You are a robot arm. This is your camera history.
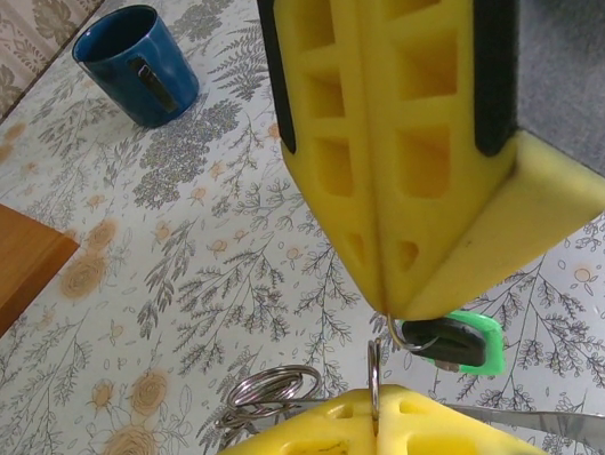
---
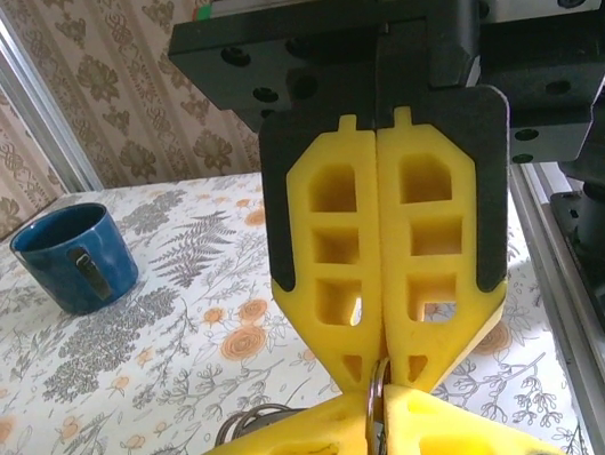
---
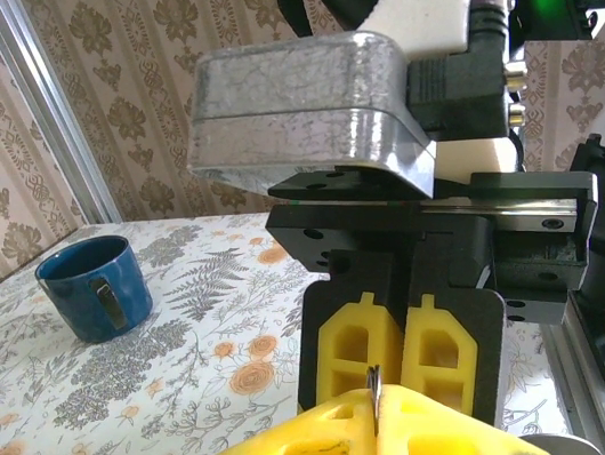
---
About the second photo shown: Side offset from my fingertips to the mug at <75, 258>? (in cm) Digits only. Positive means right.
-27.7
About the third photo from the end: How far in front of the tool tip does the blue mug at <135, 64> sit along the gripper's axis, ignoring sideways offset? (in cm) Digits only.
36.4
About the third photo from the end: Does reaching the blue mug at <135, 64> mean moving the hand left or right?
left
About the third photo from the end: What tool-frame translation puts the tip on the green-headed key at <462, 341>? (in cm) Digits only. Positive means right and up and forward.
[1.6, 2.0, -0.2]
